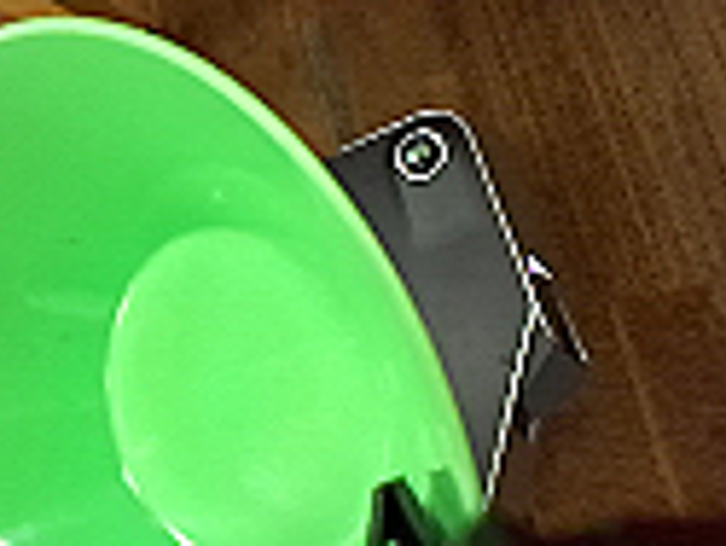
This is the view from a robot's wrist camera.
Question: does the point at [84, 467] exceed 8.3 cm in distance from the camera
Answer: yep

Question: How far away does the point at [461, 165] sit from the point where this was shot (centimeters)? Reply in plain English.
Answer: As far as I can tell, the point at [461, 165] is 58.2 cm from the camera.

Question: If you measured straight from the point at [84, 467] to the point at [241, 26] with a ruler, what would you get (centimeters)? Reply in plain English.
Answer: A straight line from the point at [84, 467] to the point at [241, 26] would be 103.1 cm long.

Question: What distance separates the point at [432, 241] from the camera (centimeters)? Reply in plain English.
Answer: The z-distance from the camera to the point at [432, 241] is 58.2 cm.

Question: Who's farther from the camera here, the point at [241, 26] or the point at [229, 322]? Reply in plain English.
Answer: Of the point at [241, 26] and the point at [229, 322], the one farther from the camera is the point at [241, 26].

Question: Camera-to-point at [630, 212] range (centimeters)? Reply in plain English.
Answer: The camera is separated from the point at [630, 212] by 74.0 cm.

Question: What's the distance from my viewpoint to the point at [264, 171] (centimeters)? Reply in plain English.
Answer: The estimated depth of the point at [264, 171] from the camera is 14.0 cm.

